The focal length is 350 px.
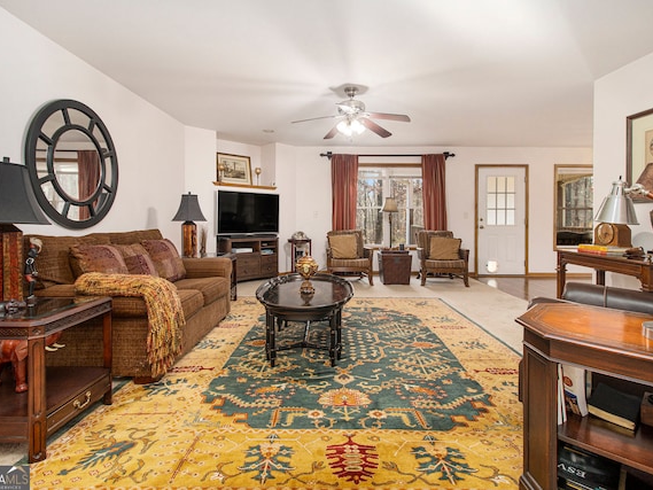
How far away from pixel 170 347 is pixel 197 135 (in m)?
4.34

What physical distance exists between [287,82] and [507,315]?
11.9ft

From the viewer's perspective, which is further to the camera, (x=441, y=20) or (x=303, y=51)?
(x=303, y=51)

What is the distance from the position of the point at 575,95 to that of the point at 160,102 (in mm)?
5107

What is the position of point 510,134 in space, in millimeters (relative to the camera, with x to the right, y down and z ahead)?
(3153, -1894, 6082)

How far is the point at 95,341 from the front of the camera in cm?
226

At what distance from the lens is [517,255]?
7.06 m

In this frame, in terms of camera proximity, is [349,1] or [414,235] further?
[414,235]

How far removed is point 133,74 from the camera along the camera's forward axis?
3.58 metres

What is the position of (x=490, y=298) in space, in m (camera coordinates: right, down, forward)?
(2.31, 0.76, 4.98)

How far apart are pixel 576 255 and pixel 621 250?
36 cm

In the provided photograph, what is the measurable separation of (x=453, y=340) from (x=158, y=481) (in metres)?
2.55

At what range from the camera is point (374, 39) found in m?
2.89

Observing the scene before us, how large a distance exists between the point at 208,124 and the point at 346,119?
2.61 m

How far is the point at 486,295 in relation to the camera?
17.1 ft

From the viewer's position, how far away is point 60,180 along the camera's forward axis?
2988 mm

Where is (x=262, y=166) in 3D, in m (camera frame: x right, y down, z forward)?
(-1.28, -1.56, 7.00)

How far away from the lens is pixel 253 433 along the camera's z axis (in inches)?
69.7

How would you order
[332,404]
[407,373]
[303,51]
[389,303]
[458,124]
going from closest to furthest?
[332,404], [407,373], [303,51], [389,303], [458,124]

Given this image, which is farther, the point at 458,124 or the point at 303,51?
the point at 458,124

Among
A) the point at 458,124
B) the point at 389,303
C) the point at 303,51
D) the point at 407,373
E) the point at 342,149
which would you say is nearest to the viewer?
the point at 407,373

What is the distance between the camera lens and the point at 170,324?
7.64ft

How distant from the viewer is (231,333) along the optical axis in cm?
341
